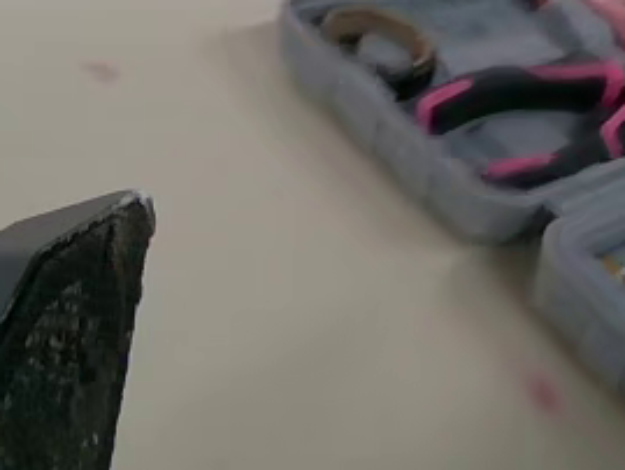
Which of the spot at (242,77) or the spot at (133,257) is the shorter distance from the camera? The spot at (133,257).
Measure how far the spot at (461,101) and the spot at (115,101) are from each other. 10.5 cm.
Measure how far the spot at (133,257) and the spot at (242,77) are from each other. 19.9 cm.
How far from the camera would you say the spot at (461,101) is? 28.0 cm.
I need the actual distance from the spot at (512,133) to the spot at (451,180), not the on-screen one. 4.0 cm.
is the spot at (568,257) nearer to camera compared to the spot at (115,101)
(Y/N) Y.
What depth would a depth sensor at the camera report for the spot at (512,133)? 28.1 cm.
